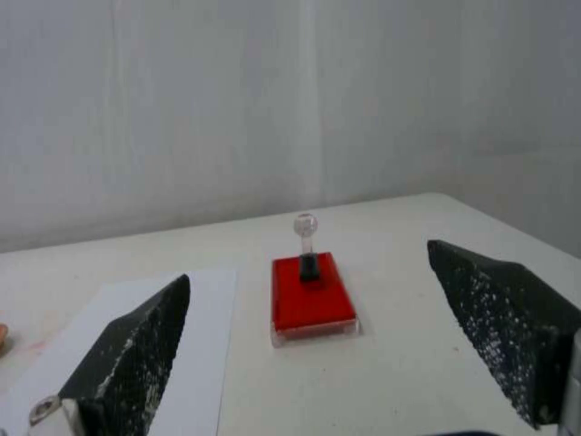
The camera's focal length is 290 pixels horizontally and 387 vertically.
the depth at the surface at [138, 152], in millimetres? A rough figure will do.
608 mm
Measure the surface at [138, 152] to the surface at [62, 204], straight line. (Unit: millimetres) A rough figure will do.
188 mm
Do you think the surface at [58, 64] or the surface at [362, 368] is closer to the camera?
the surface at [362, 368]
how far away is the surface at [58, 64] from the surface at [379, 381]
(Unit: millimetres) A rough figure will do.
695 mm
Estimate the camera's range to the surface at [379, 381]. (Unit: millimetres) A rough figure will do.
249 mm
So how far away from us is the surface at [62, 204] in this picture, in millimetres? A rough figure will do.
617 mm
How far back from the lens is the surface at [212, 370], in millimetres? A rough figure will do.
278 mm
